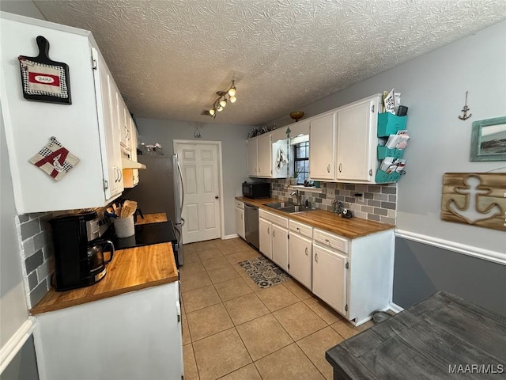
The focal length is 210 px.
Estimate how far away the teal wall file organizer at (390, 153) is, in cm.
191.0
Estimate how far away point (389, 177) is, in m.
1.961
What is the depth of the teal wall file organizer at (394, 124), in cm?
187.1
